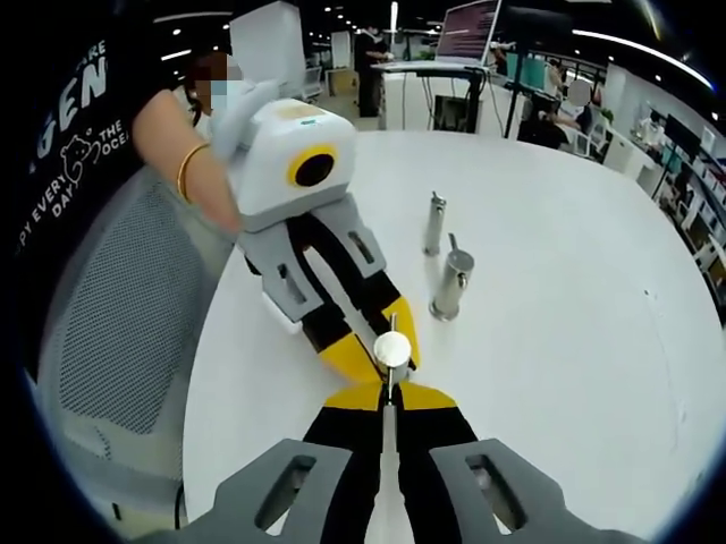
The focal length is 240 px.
Ranking the spot at pixel (540, 204) and the spot at pixel (296, 367) by distance from the camera, which comes out farther? Reply in plain English.
Ranking the spot at pixel (540, 204) and the spot at pixel (296, 367) by depth, the farther comes out as the spot at pixel (540, 204).
Ranking the spot at pixel (548, 315) and the spot at pixel (219, 111) by distance from the camera, which comes out farther? Reply in plain English.
Ranking the spot at pixel (548, 315) and the spot at pixel (219, 111) by depth, the farther comes out as the spot at pixel (548, 315).
Ranking the spot at pixel (513, 134) and the spot at pixel (471, 169) by distance from the camera, which comes out farther? Reply in plain English.
Ranking the spot at pixel (513, 134) and the spot at pixel (471, 169) by depth, the farther comes out as the spot at pixel (513, 134).
Tell me the distance from the camera to the spot at pixel (254, 162). Reply in plain English.
The distance from the camera to the spot at pixel (254, 162) is 90 mm.
How long would a straight line from the spot at pixel (540, 204) to the spot at pixel (296, 367) be? Reply in plain English.
Going straight from the spot at pixel (540, 204) to the spot at pixel (296, 367) covers 389 mm.
